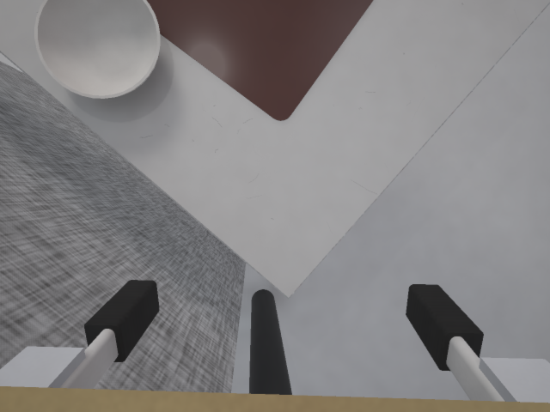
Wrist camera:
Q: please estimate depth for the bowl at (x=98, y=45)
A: roughly 344 mm
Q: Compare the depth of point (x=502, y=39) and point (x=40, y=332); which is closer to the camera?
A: point (x=40, y=332)
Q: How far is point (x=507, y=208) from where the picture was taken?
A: roughly 1240 mm
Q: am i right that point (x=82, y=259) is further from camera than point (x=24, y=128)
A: no
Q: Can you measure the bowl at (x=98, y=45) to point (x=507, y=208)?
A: roughly 1463 mm
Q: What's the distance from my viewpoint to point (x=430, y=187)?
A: roughly 1214 mm
